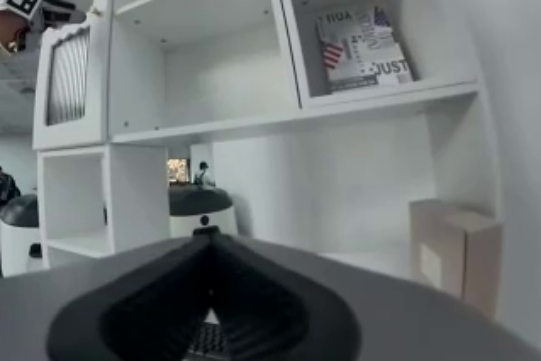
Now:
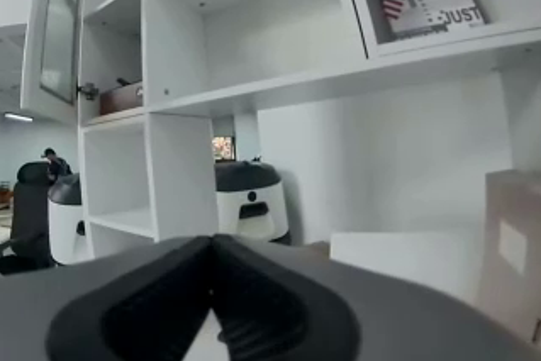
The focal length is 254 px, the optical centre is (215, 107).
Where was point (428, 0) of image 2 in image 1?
[362, 53]
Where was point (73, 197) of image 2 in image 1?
[27, 219]
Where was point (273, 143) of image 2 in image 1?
[226, 170]
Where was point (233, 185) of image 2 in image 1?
[186, 209]
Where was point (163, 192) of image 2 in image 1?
[120, 217]
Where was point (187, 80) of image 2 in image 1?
[146, 112]
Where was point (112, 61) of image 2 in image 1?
hidden
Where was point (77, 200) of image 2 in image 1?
[31, 223]
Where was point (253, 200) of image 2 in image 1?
[205, 224]
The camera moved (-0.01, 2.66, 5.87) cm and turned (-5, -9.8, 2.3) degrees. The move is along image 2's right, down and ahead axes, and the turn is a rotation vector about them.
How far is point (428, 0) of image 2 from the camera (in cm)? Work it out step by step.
Match in image 1: (362, 53)
Lens distortion: too large to triangulate
Depth ≈ 37.6 cm
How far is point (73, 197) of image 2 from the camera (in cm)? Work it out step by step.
Match in image 1: (27, 219)
Lens distortion: too large to triangulate
Depth ≈ 107.7 cm
